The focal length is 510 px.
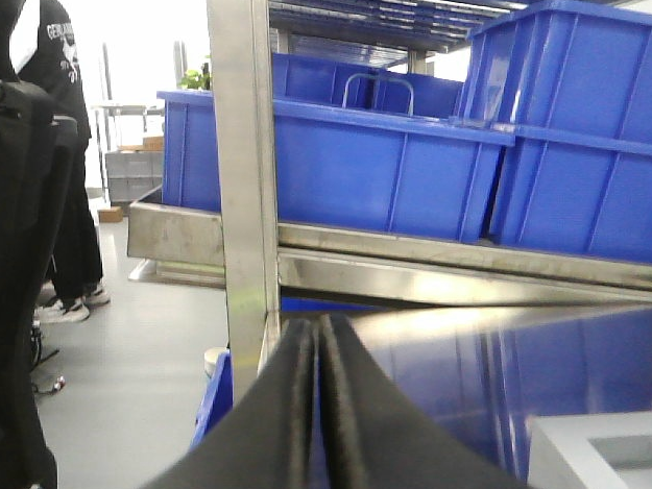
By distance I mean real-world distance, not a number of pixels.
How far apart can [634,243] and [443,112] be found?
0.672m

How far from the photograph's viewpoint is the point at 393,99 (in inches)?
47.81

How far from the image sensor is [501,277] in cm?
67.0

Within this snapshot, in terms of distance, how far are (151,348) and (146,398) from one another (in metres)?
0.353

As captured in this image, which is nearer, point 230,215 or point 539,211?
point 230,215

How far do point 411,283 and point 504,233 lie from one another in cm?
17.2

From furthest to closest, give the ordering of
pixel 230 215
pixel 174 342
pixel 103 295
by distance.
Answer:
pixel 103 295 → pixel 174 342 → pixel 230 215

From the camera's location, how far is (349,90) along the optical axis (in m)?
1.189

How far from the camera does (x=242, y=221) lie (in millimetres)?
596

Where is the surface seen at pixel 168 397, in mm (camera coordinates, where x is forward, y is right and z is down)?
(1779, -539, 524)

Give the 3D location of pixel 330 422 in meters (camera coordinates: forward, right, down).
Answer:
(0.087, 0.001, 0.030)

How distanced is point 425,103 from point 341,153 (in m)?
0.665

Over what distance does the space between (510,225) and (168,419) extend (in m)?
1.351

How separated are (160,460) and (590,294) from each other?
128.0 cm

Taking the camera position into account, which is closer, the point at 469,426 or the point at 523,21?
the point at 469,426

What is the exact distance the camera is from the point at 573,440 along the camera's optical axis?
28.2 centimetres

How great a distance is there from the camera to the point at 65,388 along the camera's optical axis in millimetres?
1832

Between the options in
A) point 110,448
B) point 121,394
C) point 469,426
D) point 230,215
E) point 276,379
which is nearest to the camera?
point 276,379

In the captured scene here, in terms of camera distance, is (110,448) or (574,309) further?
(110,448)

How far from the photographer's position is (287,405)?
3.17 inches

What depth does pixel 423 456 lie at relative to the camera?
67 millimetres

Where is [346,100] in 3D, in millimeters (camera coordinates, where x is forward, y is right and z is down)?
(1188, 49, -335)

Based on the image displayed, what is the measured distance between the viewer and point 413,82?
1234 mm
